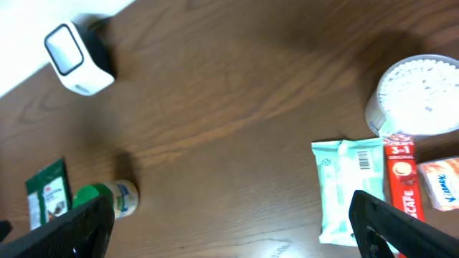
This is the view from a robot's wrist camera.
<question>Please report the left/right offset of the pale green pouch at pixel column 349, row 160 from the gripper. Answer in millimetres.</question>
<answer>right by 160 millimetres</answer>
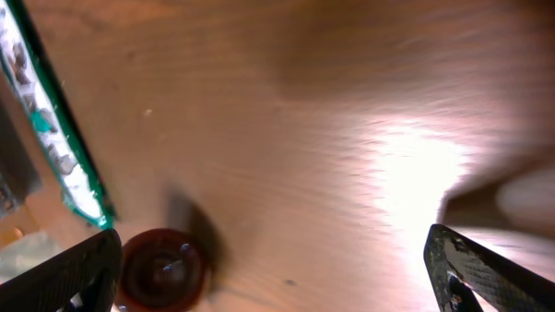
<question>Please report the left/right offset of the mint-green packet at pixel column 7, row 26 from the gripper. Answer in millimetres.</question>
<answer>left by 223 millimetres</answer>
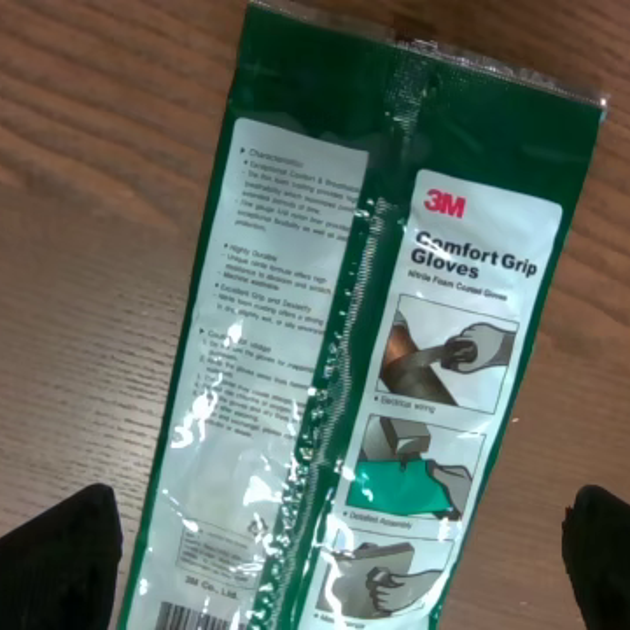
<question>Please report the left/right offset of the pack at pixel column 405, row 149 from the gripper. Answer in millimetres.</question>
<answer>right by 24 millimetres</answer>
